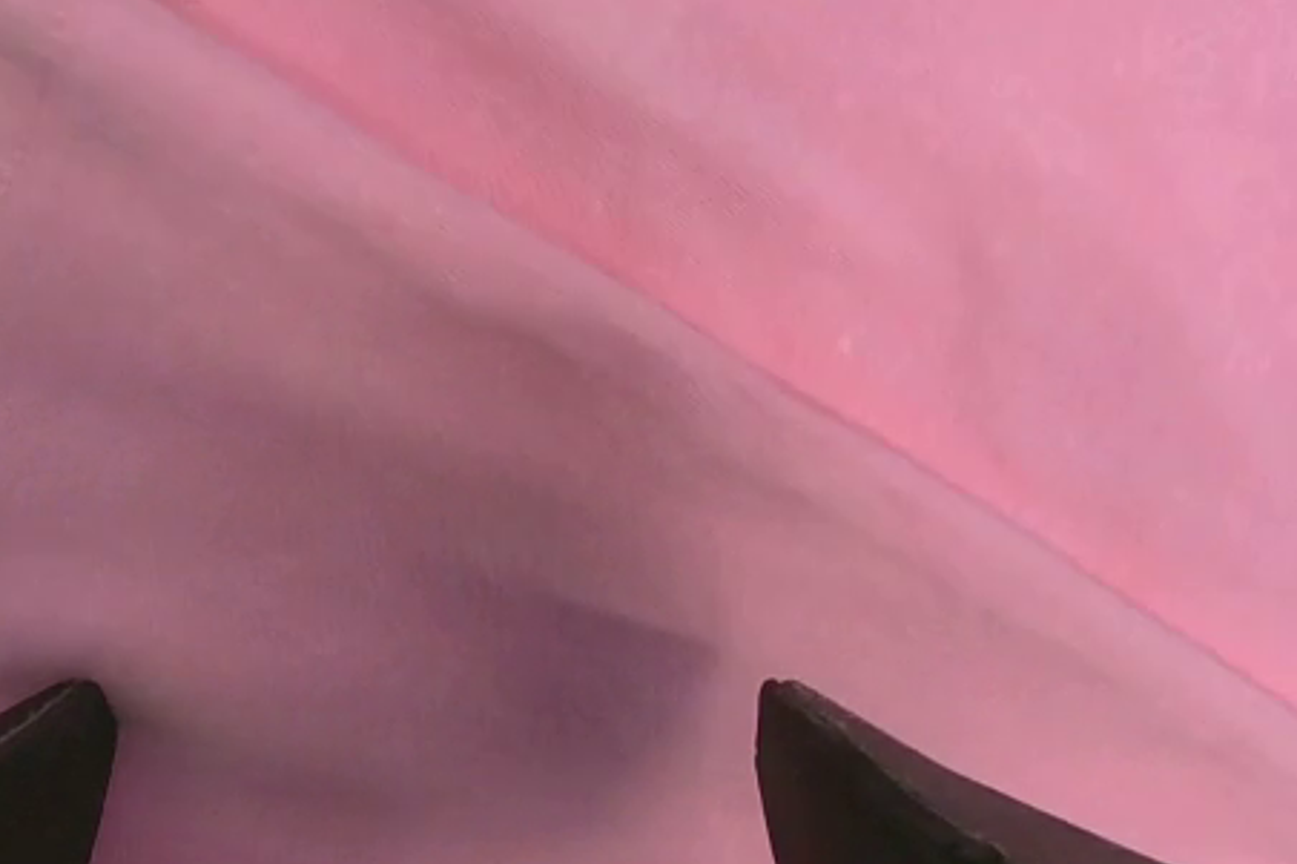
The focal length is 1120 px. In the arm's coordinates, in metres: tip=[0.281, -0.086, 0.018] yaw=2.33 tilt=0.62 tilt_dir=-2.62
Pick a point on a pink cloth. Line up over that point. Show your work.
Pink cloth: pixel (428, 308)
Where the gripper would land: (416, 677)
Offset right in the image ≈ 0.001 m
Offset up in the image ≈ 0.051 m
Image right, in the arm's axes = (cos(yaw), sin(yaw)) = (cos(2.33), sin(2.33)) = (-0.688, 0.725)
Image up, in the arm's axes = (-sin(yaw), cos(yaw)) = (-0.725, -0.688)
Move = offset right × image right + offset up × image up = 0.001 × (-0.688, 0.725) + 0.051 × (-0.725, -0.688) = (-0.038, -0.034) m
New position = tip + move = (0.281, -0.086) + (-0.038, -0.034) = (0.243, -0.120) m
Length of the move = √((-0.038)² + (-0.034)²) = 0.051 m
Lined up already (within 0.02 m)? 0.051 ≥ 0.02, so no
